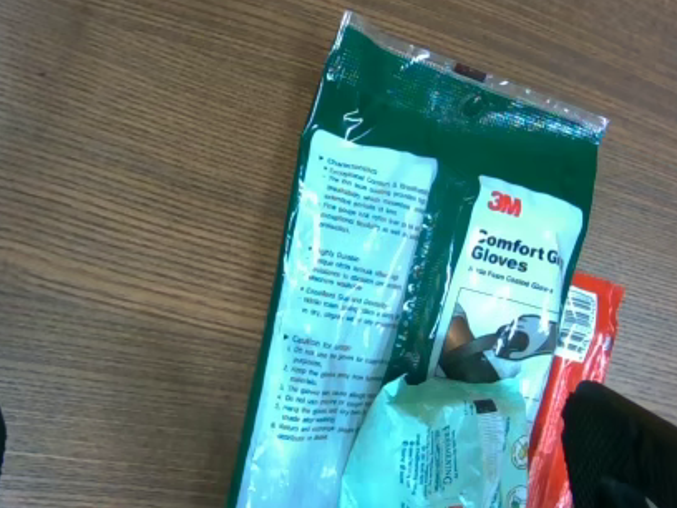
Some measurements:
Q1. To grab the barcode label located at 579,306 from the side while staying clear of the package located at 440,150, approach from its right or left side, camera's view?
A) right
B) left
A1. A

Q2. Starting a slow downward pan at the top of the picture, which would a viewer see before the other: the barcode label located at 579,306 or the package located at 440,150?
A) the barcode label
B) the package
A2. B

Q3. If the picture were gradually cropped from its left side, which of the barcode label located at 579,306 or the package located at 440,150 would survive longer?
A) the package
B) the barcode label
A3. B

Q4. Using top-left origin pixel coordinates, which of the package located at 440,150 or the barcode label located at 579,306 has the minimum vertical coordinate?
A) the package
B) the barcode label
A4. A

